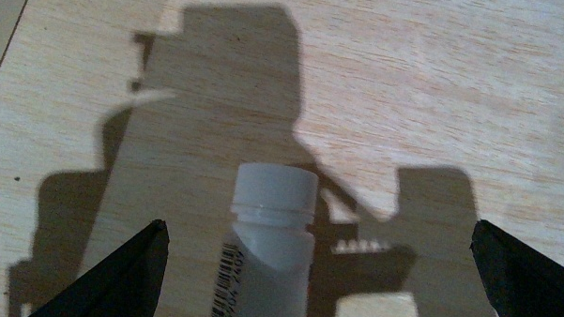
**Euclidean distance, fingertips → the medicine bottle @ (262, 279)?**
I'd put it at 0.7in.

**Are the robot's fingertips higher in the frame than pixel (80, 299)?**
Yes.

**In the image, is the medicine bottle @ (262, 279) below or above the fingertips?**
In the image, the medicine bottle @ (262, 279) is below the fingertips.

